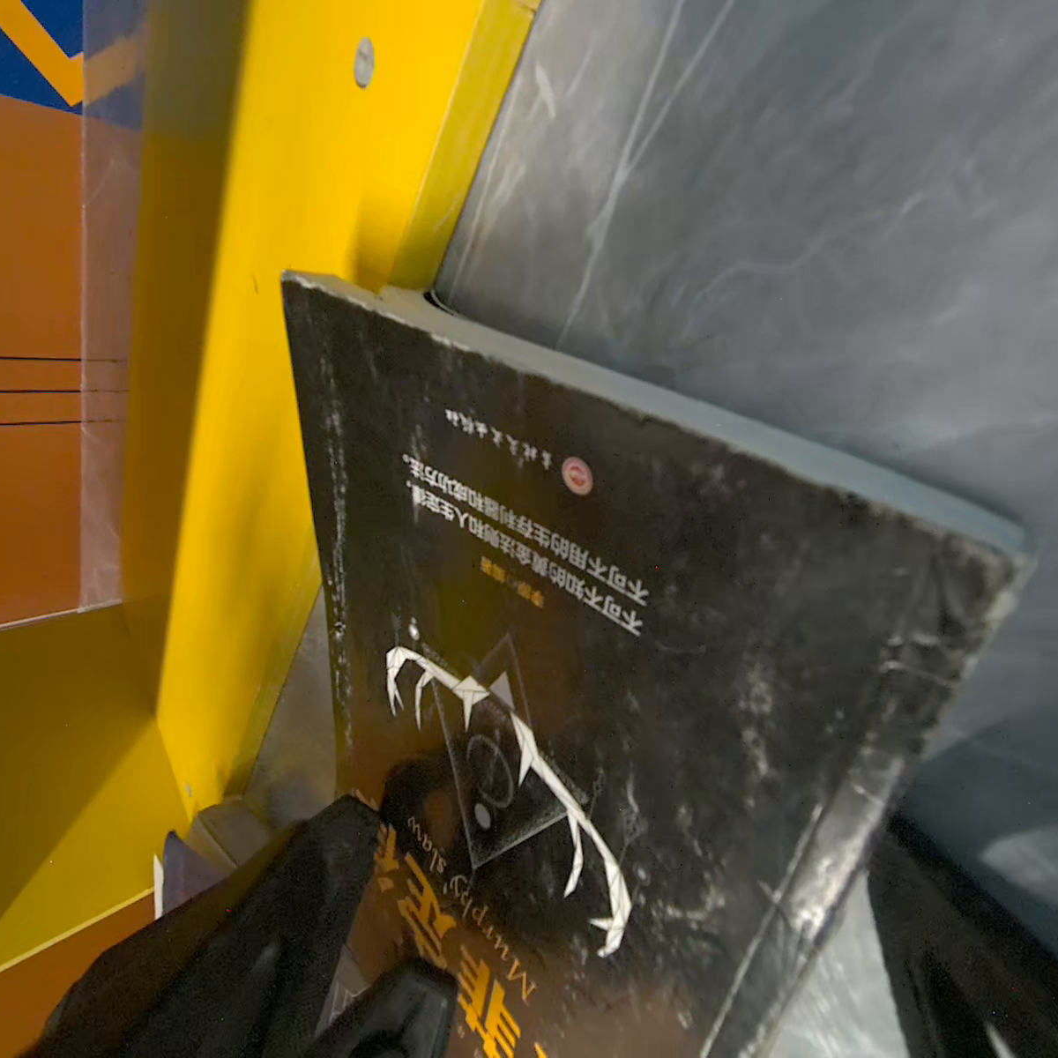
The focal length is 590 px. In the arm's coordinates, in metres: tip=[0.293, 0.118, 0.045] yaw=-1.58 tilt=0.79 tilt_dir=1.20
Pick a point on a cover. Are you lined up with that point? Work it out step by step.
Cover: pixel (662, 619)
Going straight down, the gripper lands at: (650, 797)
Error right in the picture ≈ 0.003 m
Error up in the picture ≈ 0.033 m
Picture right, in the arm's axes = (cos(yaw), sin(yaw)) = (cos(-1.58), sin(-1.58)) = (-0.009, -1.000)
Picture up, in the arm's axes = (-sin(yaw), cos(yaw)) = (1.000, -0.009)
Move = error right × picture right + error up × picture up = 0.003 × (-0.009, -1.000) + 0.033 × (1.000, -0.009) = (0.033, -0.003) m
Goal = tip + move = (0.293, 0.118) + (0.033, -0.003) = (0.326, 0.115) m
Distance to move = √(0.033² + (-0.003)²) = 0.033 m
Lined up (within 0.02 m)? 0.033 ≥ 0.02, so no
